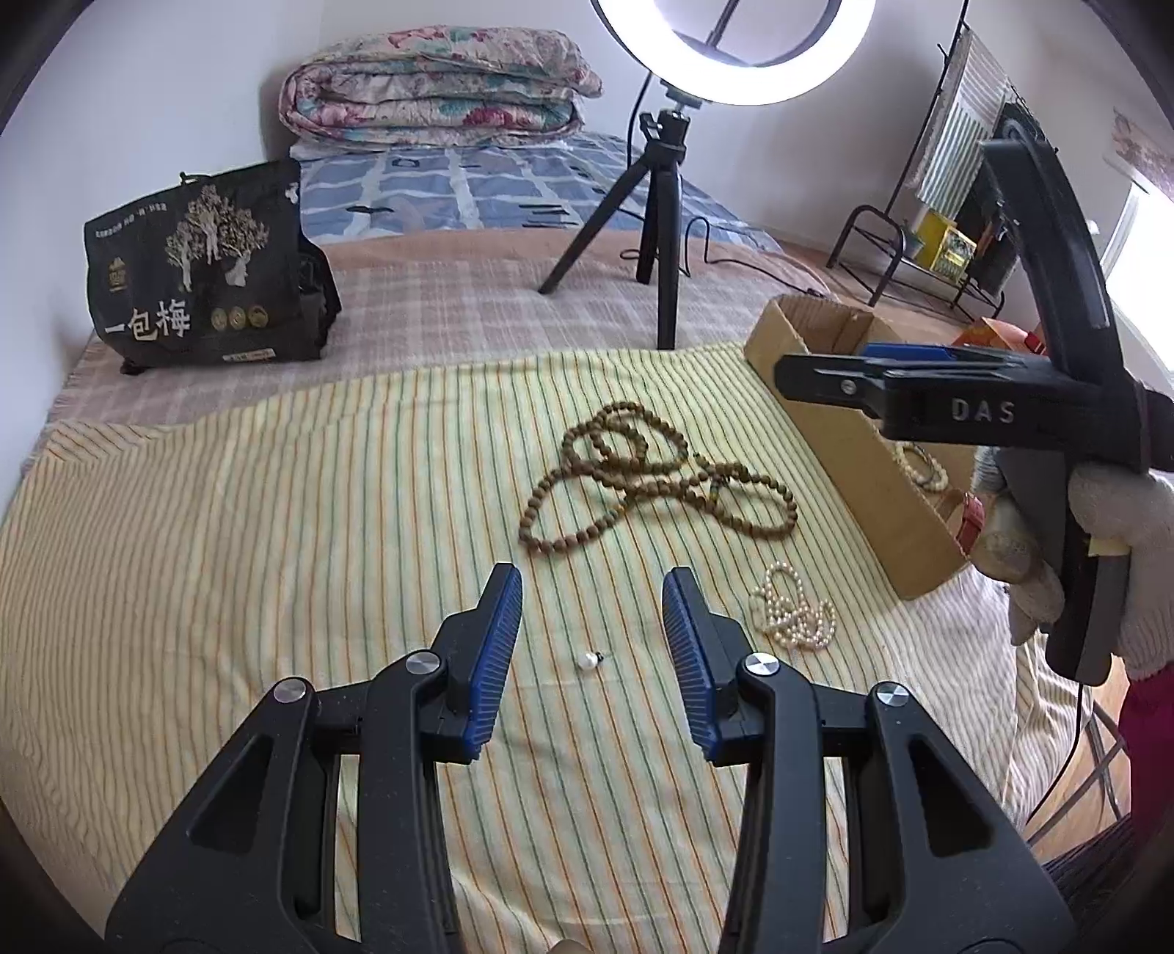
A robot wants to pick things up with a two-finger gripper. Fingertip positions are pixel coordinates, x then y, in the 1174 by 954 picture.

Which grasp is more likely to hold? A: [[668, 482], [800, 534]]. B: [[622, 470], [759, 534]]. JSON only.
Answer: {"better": "A", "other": "finger_hits_object"}

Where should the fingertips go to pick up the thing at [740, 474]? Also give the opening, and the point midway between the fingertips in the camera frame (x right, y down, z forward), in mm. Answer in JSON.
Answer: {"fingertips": [[733, 450], [743, 563]], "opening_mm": 86, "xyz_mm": [91, 24, 263]}

